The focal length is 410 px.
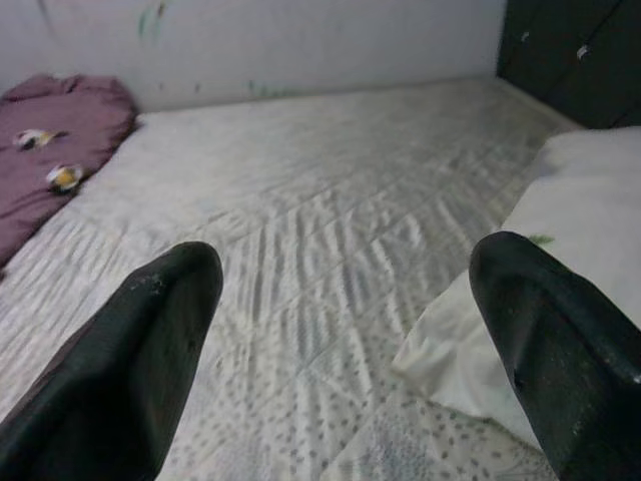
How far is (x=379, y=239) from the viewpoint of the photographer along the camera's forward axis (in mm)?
713

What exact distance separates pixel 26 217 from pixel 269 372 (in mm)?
678

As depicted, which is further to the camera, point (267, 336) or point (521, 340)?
point (267, 336)

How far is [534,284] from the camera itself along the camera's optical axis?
7.5 cm

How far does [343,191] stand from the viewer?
85.6cm

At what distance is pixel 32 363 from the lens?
55.3cm

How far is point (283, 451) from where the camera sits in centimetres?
42.4

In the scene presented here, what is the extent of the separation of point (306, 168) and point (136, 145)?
1.811ft

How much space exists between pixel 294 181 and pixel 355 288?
0.37m

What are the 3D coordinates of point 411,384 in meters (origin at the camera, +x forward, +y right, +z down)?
(0.476, 0.102, 0.168)

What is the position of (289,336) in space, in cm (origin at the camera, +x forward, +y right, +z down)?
(55.0, -4.5, 12.9)

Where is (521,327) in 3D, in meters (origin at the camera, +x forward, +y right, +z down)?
(0.079, 0.038, 0.017)

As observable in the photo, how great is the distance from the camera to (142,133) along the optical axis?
1.24 metres

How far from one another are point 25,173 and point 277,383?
35.33 inches

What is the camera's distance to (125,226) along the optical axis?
0.82 m

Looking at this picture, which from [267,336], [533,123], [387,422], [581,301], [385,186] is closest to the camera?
[581,301]

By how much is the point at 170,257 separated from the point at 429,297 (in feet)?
1.78

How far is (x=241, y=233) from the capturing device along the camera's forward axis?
76.1cm

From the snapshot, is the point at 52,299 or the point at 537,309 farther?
the point at 52,299

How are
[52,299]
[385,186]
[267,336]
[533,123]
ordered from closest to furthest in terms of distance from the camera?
[267,336] → [52,299] → [385,186] → [533,123]

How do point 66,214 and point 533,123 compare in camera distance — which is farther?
point 533,123

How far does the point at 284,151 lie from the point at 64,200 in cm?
52.2

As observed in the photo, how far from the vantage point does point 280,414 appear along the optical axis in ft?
1.50
